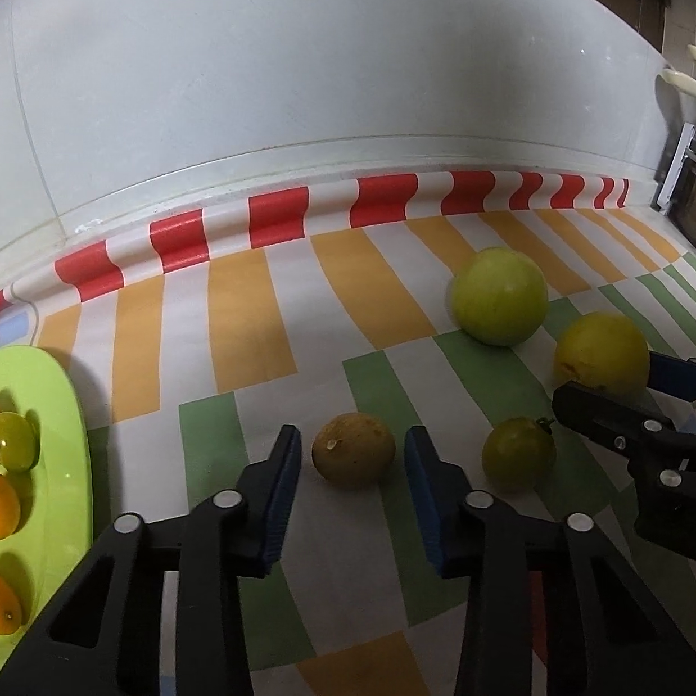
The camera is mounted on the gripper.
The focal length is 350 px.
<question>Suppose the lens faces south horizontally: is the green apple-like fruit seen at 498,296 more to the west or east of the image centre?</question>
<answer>west</answer>
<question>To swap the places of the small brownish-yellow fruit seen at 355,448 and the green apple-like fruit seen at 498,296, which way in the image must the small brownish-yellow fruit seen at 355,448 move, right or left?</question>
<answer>right</answer>
